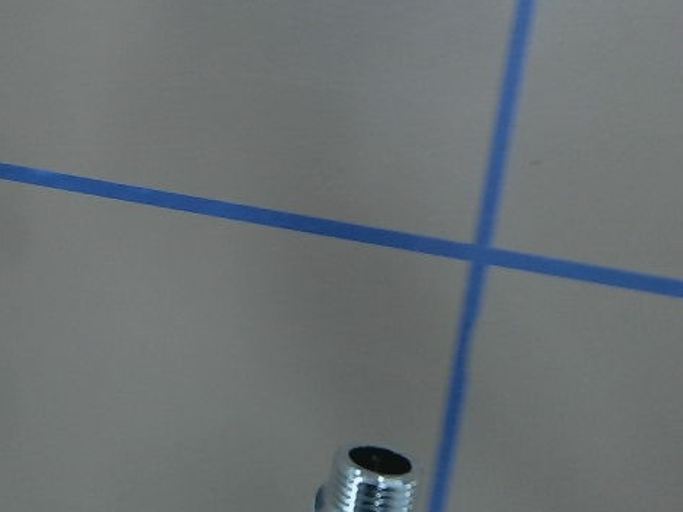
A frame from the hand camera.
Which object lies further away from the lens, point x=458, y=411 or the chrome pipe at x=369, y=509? Point x=458, y=411.
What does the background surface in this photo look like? The background is a plain, greyish surface marked with intersecting lines.
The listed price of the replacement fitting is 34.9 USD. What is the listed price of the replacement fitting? The listed price of the replacement fitting is 34.9 USD.
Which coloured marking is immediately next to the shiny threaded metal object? A blue line is immediately to the right of the shiny threaded metal object.
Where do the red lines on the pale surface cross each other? The lines on the pale surface are blue rather than red, and they cross in the right half of the photo.
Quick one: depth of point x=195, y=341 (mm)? Roughly 406 mm.
